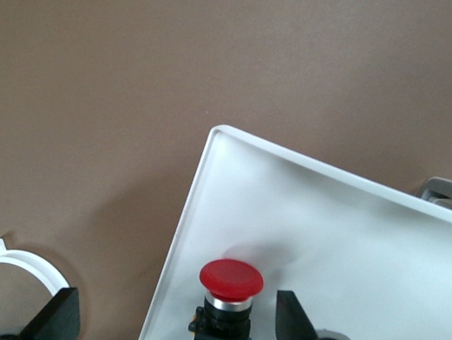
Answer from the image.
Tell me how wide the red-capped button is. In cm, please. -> 3.6 cm
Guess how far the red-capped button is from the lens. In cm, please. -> 19.4 cm
